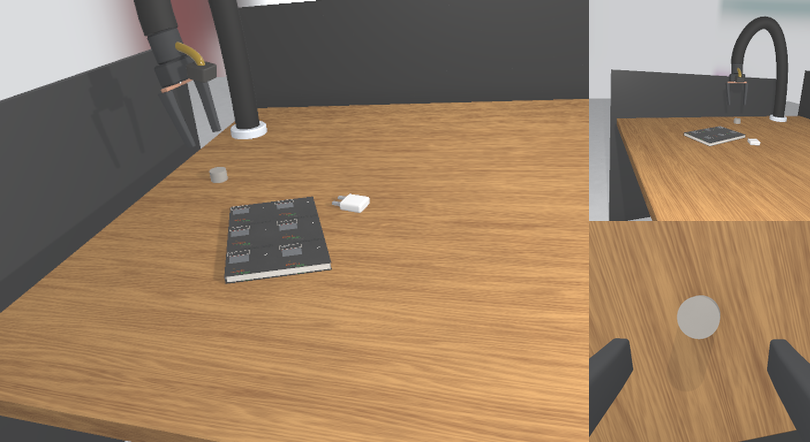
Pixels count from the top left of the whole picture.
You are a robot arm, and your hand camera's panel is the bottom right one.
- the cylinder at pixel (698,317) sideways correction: 4 mm left
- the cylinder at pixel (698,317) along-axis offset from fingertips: 68 mm
